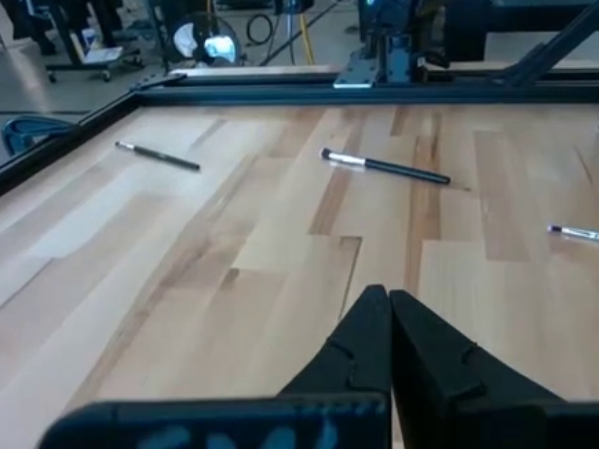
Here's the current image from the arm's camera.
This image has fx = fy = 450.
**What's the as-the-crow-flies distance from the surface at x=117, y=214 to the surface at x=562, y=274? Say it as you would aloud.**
Thirty-six centimetres

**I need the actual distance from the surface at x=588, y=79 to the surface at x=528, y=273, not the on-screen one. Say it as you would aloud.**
Thirty-six centimetres

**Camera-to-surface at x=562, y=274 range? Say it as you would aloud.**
Twenty-seven centimetres

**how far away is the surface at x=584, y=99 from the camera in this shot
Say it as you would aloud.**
Forty-eight centimetres

